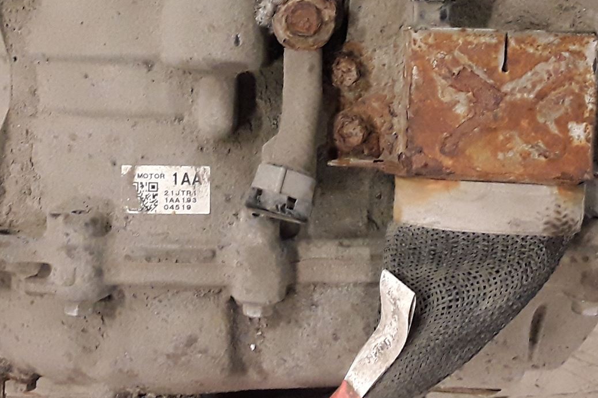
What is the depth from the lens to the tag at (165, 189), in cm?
49.5
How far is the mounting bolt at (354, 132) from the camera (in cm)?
49.7
